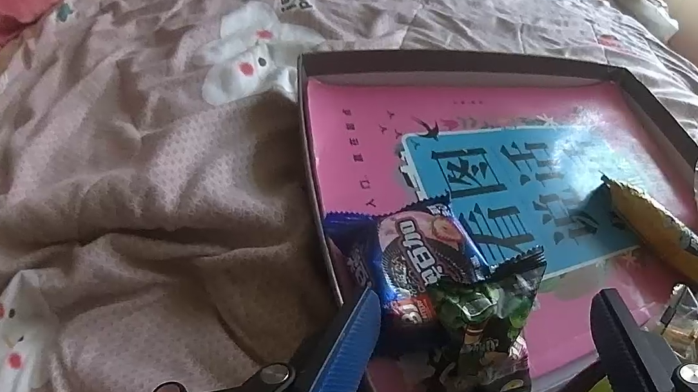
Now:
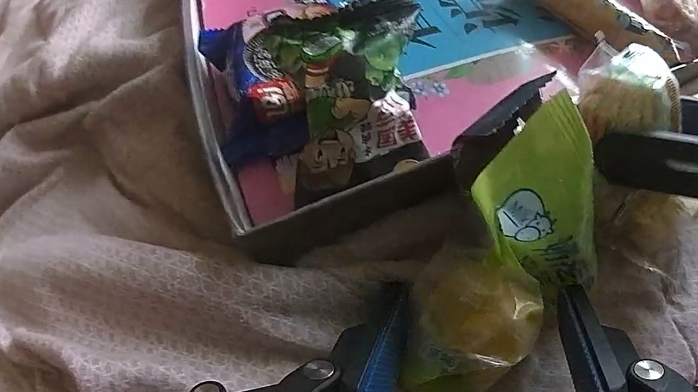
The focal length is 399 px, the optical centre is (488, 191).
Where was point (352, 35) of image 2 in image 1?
[498, 295]
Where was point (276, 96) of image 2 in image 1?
[413, 314]
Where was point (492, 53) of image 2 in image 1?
[575, 266]
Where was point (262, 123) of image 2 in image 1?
[396, 331]
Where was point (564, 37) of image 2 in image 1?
[631, 247]
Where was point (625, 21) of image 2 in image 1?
[685, 242]
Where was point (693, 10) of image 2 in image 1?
out of view
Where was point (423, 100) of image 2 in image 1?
hidden
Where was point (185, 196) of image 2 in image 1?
hidden
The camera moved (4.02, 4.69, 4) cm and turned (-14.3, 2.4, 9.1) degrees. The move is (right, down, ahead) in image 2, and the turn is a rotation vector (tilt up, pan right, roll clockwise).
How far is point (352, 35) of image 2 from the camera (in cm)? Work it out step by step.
Match in image 1: (498, 295)
Lens distortion: too large to triangulate
Depth by eye ≈ 10.5 cm
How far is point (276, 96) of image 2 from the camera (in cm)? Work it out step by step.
Match in image 1: (413, 314)
Lens distortion: too large to triangulate
Depth by eye ≈ 11.8 cm
